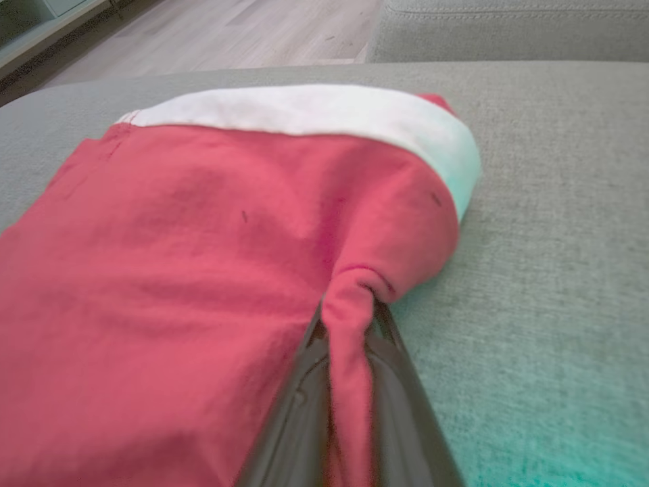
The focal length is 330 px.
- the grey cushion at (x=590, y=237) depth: 9.9 centimeters.
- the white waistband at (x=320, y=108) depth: 11.6 centimeters.
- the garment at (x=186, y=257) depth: 10.3 centimeters.
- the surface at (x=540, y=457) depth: 6.8 centimeters.
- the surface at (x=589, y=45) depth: 30.0 centimeters.
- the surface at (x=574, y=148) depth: 12.8 centimeters.
